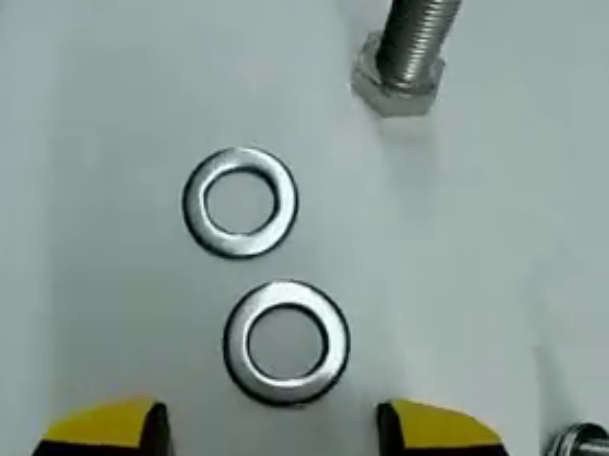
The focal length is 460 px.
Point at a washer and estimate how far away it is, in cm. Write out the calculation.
Pixel: (274, 294)
Endpoints: (224, 343), (349, 343)
Span in the image = 349 - 224 = 125 px
True span: about 3.6 cm
Depth = focal length * true span / span in the image = 460 * 3.6 / 125 = 13.2 cm
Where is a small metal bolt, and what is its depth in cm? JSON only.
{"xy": [581, 452], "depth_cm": 9.9}
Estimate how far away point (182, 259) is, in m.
0.140
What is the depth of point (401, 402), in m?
0.106
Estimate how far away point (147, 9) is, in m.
0.178
